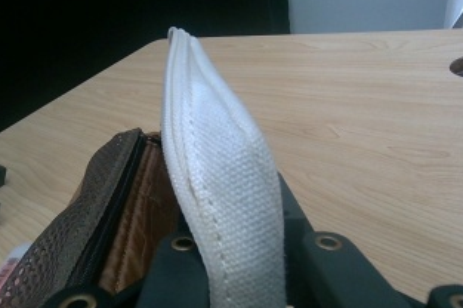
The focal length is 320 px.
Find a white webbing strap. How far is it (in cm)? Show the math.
Pixel: (218, 154)
Opposite edges: (178, 200), (276, 176)
Apparent size = √((276 − 178)² + (200 − 176)²) = 101 px
Real size ≈ 2.4 cm
Distance = focal length × real size ÷ apparent size = 320 × 2.4 ÷ 101 = 7.6 cm
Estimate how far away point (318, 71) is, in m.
0.35
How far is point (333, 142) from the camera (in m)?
0.26
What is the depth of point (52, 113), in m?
0.50
